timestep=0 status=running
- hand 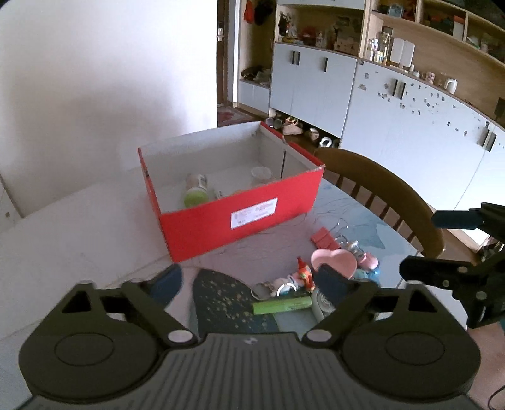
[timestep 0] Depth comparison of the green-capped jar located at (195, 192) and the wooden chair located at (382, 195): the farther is the wooden chair.
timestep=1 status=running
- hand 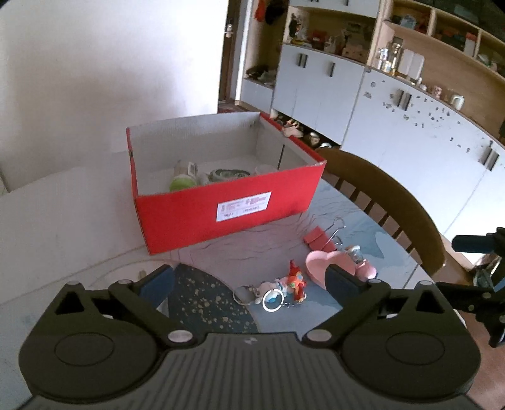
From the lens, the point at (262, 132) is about 46.1 cm away.
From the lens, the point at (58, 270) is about 24.5 cm away.
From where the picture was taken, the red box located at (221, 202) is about 28.2 cm away.
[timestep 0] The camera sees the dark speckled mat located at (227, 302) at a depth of 29.6 cm.
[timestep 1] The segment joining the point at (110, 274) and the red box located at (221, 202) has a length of 17.7 cm.
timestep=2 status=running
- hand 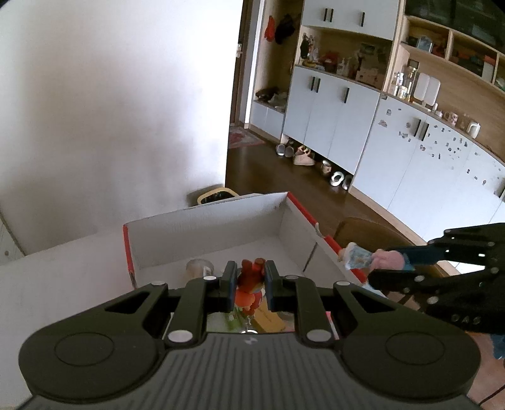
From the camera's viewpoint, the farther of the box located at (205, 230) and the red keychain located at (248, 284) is the box.
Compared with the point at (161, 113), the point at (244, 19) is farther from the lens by 112.8 cm.
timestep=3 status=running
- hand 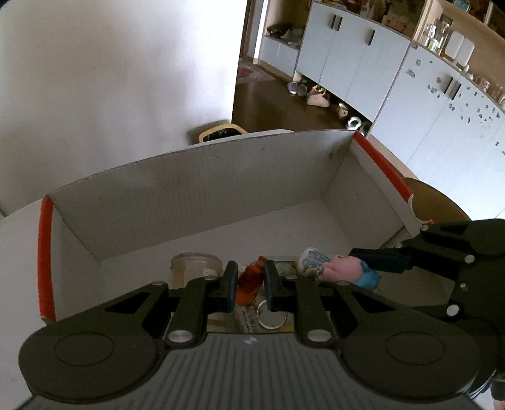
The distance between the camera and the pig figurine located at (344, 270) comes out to 15.4 cm.
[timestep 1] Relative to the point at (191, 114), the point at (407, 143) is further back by 24.9 cm.
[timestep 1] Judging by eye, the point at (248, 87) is 258.1 cm from the camera.
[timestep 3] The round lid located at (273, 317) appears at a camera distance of 18.0 cm.
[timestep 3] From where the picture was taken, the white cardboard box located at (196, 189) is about 17.8 cm away.
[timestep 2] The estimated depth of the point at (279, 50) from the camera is 231.6 cm.
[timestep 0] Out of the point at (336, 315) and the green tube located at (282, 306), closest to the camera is the point at (336, 315).
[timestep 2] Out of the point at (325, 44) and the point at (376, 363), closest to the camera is the point at (376, 363).
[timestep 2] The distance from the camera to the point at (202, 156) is 117.2 cm.
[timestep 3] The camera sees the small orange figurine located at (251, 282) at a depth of 13.6 cm.
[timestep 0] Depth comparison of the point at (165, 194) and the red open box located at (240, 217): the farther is the point at (165, 194).
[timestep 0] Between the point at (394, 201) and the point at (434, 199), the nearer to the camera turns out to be the point at (394, 201).
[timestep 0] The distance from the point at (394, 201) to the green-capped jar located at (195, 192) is 45.8 cm.
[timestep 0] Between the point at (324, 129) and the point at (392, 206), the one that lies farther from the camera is the point at (324, 129).
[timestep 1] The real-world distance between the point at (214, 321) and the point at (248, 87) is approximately 283.5 cm.
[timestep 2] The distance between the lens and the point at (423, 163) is 131.7 cm.
